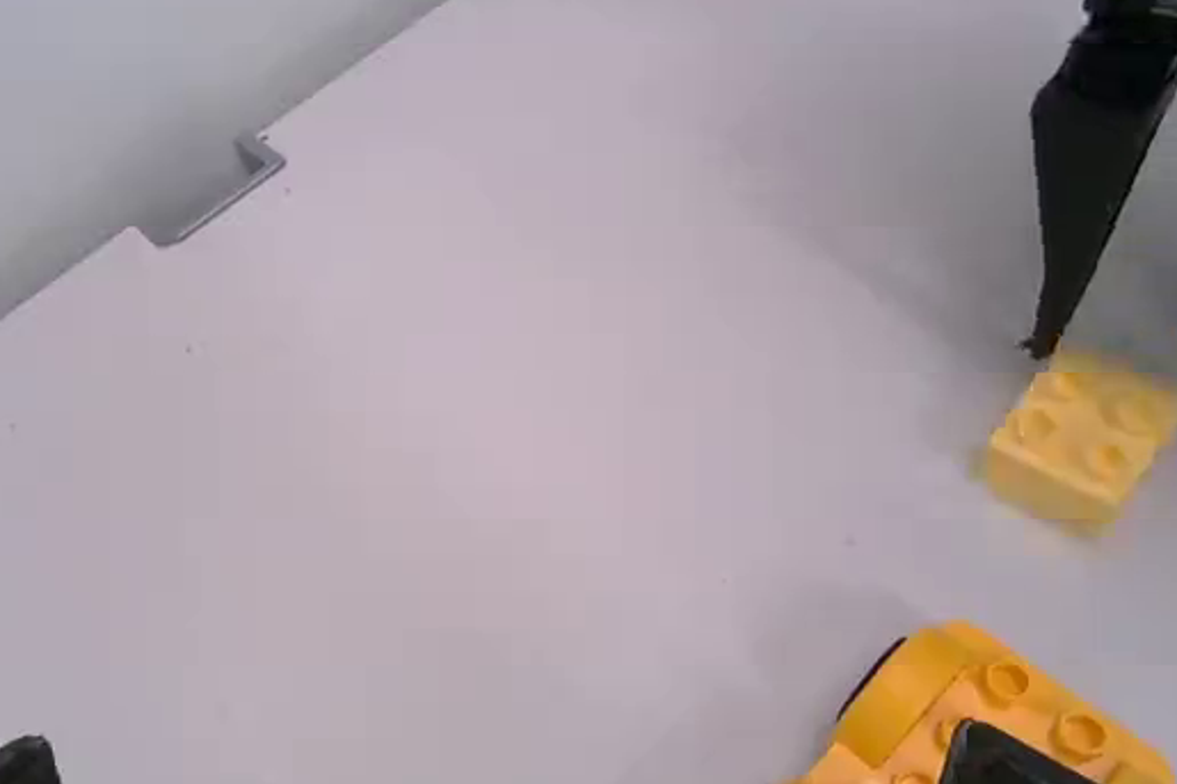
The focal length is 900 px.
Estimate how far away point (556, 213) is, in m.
0.329
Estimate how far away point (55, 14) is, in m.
0.343
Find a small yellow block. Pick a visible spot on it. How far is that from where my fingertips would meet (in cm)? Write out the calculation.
Where the fingertips would meet: at (499, 778), depth ~ 9.5 cm
Small yellow block: at (1073, 451), depth ~ 21.7 cm
Forward = object depth - fingertip depth = 21.7 - 9.5 = 12.2 cm
Right of the fingertips ~ 14.1 cm
Down from the fingertips ~ -3.5 cm
Straight-line distance = sqrt(forward**2 + right**2 + down**2) = sqrt(12.2**2 + 14.1**2 + (-3.5)**2) = 19.0 cm
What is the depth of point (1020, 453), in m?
0.220
